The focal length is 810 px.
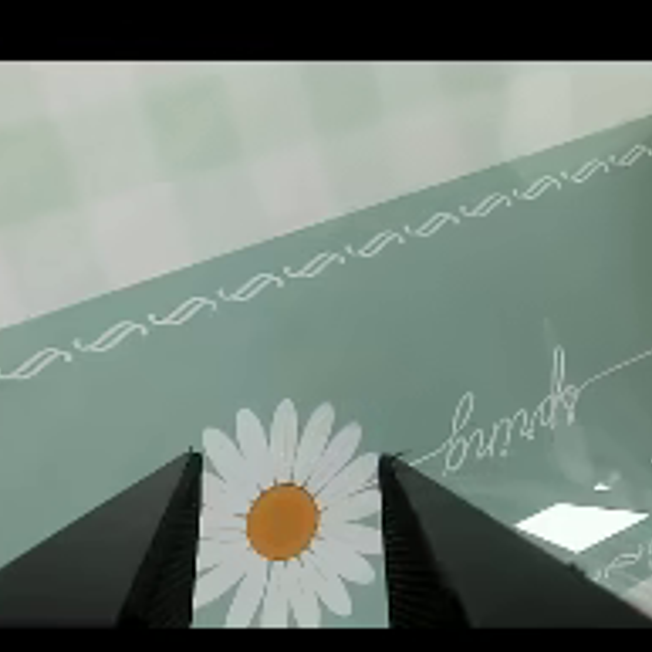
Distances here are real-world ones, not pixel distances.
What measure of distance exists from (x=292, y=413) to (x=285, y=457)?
0.070 ft

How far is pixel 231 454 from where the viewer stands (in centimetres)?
37.6

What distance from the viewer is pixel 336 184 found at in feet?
1.293

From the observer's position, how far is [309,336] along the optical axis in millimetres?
390

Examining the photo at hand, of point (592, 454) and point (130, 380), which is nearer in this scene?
point (130, 380)

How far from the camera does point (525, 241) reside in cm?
44.0

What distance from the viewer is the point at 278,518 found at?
38.7 cm

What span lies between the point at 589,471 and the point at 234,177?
0.854ft

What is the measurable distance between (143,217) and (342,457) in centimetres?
15.0

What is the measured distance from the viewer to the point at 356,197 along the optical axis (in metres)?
0.399

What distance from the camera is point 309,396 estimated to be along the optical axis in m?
0.391

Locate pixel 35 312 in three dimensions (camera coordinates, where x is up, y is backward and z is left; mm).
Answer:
(6, -339, 122)

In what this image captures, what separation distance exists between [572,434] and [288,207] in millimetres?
208

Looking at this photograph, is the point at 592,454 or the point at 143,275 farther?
the point at 592,454

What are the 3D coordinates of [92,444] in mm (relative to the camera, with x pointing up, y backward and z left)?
(-52, -350, 102)

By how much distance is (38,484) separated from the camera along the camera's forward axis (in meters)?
0.341

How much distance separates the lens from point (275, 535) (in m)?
0.387

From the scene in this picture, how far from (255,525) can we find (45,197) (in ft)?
0.578

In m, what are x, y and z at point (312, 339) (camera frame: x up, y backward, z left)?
(-0.007, -0.391, 0.007)

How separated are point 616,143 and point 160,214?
264 millimetres

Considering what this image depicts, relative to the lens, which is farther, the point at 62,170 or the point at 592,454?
the point at 592,454
